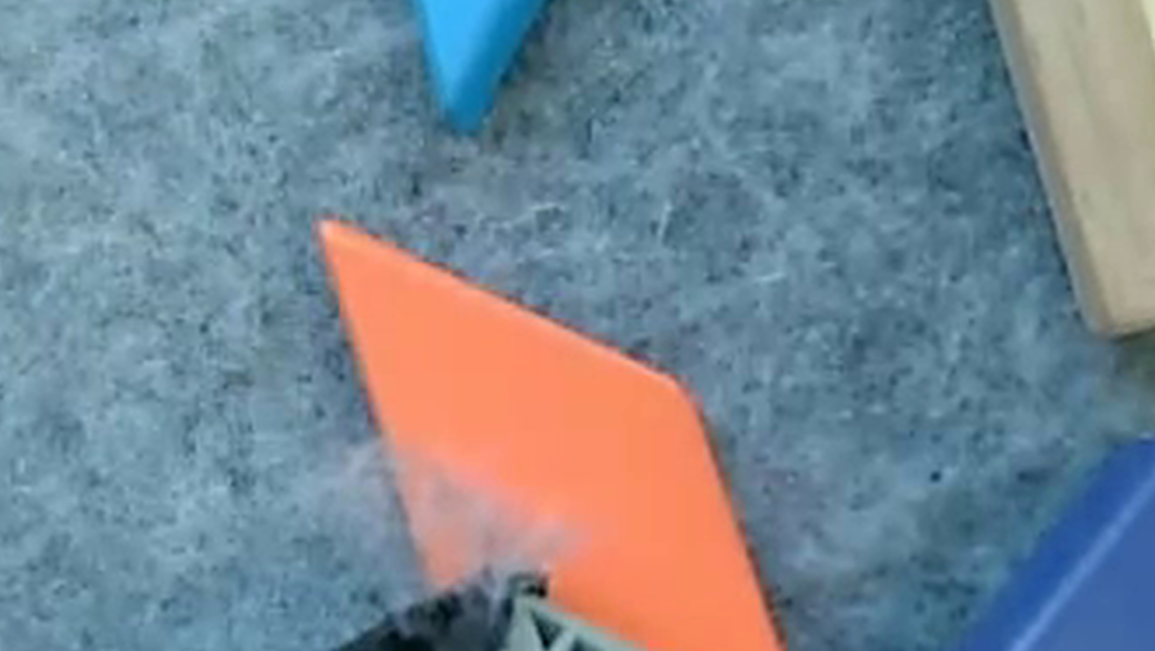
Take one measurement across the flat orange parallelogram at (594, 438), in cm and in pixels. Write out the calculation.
Actual size ≈ 1.8 cm
Endpoints: (532, 556), (635, 361)
Apparent size = √((635 − 532)² + (556 − 361)²) = 221 px
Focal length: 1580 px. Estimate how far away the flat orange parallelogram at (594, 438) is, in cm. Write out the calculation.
Distance = focal length × actual size / apparent size = 1580 × 1.8 / 221 = 12.9 cm
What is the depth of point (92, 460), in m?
0.144
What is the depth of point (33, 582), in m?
0.144
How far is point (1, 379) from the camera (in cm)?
14.6
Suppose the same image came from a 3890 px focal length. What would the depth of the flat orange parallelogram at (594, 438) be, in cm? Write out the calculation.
Distance = focal length × actual size / apparent size = 3890 × 1.8 / 221 = 31.7 cm
